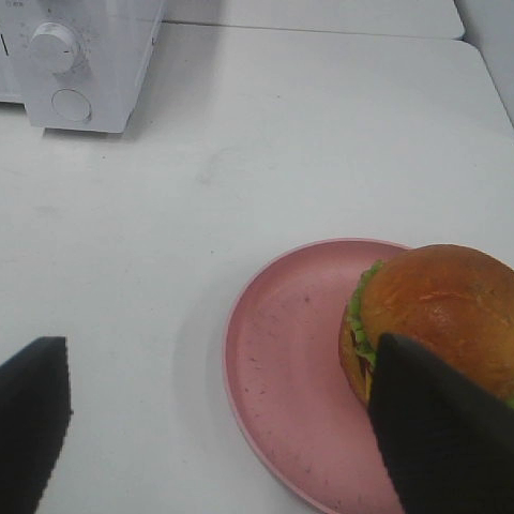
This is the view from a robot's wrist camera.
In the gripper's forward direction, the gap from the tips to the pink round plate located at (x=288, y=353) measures 22.8 cm.
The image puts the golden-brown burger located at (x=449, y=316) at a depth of 30.2 cm.
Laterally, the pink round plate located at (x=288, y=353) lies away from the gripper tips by 5.5 cm to the right.
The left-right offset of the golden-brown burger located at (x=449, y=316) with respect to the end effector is 13.2 cm to the right.
